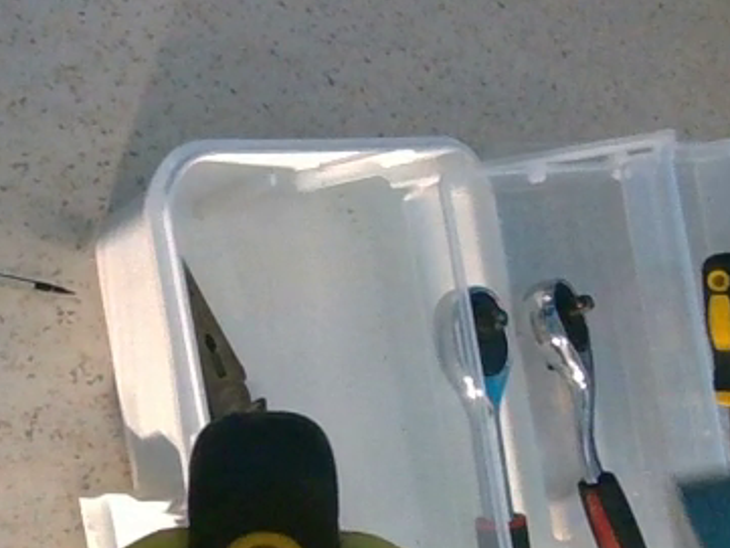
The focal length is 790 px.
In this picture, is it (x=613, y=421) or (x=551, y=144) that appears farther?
(x=551, y=144)

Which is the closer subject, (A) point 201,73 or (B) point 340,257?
(A) point 201,73

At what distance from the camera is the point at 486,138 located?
0.447 metres

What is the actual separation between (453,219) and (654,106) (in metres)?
0.297

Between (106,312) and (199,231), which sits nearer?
(106,312)

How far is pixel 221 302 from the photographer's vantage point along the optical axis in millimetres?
319

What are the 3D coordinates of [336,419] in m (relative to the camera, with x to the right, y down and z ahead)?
(-0.013, 0.065, 0.351)

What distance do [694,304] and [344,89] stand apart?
181 mm

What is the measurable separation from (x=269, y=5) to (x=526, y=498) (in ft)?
0.783

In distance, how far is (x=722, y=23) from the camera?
643mm

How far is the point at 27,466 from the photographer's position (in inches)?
10.34

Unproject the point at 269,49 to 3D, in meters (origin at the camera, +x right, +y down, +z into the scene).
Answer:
(-0.044, -0.102, 0.358)

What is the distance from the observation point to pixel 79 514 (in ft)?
0.896

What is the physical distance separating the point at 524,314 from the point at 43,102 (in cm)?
20.5

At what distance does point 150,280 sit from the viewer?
0.786 feet

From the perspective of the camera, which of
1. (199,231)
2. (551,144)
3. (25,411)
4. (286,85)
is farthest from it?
(551,144)

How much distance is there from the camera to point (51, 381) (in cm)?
27.3

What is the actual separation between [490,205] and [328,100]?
10.0cm

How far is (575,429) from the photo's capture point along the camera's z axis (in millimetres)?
330

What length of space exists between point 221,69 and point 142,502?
186 millimetres

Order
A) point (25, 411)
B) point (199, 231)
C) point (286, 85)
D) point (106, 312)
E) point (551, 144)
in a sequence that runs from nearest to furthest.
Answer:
point (25, 411) < point (106, 312) < point (199, 231) < point (286, 85) < point (551, 144)

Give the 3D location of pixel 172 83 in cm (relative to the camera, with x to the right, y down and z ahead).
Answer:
(-8.0, -7.9, 32.2)

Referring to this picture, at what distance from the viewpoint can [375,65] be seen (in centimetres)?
40.0
